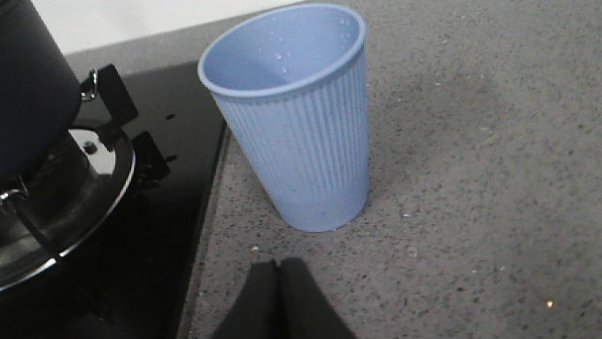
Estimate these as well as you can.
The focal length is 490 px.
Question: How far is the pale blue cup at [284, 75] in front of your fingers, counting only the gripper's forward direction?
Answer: 18.9 centimetres

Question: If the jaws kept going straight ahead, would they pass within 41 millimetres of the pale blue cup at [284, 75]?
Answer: Yep

